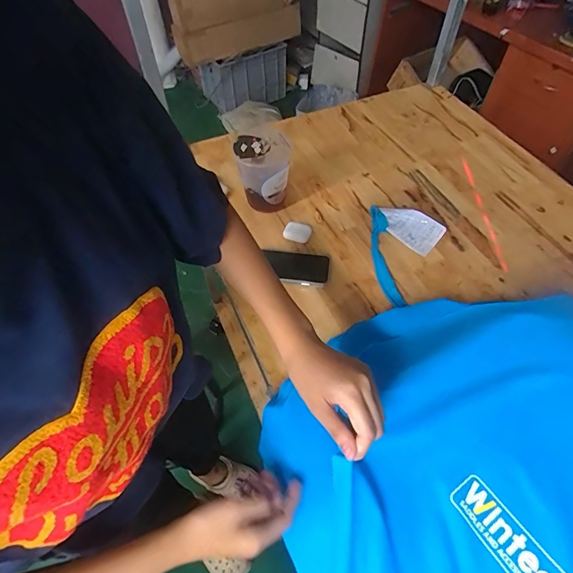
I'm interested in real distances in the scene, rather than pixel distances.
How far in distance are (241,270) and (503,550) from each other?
423 mm

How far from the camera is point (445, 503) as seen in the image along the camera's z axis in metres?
0.45

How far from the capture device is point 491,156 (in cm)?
93.0

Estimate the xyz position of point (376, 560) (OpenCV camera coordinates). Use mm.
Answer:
(91, 275, 391)

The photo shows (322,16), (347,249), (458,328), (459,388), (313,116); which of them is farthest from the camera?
(322,16)

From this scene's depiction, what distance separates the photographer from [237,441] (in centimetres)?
135.4

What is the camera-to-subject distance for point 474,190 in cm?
86.1

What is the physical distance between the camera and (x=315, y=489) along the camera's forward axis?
0.46 m

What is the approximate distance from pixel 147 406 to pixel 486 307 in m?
0.52

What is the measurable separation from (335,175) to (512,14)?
1351mm

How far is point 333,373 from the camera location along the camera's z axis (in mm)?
377

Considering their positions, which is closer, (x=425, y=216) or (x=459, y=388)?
(x=459, y=388)

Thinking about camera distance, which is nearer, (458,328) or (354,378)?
(354,378)

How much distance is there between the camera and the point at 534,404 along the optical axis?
51.0 centimetres

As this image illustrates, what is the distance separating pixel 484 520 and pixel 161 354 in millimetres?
407

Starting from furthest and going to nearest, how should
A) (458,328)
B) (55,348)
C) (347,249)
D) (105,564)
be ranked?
(347,249)
(458,328)
(105,564)
(55,348)

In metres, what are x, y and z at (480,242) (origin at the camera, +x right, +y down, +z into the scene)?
(0.388, -0.088, 0.780)

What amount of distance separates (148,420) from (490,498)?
399 millimetres

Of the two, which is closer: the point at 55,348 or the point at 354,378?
the point at 55,348

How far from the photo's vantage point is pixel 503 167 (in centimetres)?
91.5

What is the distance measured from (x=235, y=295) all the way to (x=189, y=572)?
3.376 feet

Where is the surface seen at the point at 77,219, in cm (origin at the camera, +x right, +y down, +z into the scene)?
(-12.8, -4.1, 23.9)

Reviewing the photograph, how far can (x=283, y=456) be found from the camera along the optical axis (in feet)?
1.66
